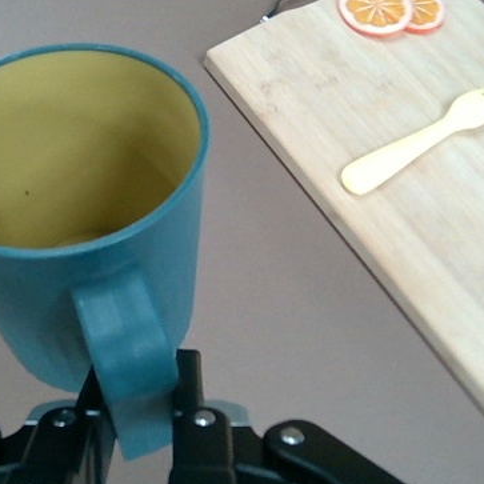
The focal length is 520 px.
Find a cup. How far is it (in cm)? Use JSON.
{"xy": [55, 163], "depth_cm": 20.0}
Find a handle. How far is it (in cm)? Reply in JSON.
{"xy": [375, 167], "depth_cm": 35.6}
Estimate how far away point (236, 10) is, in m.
0.43
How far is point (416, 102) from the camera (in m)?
0.39
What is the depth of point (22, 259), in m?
0.12
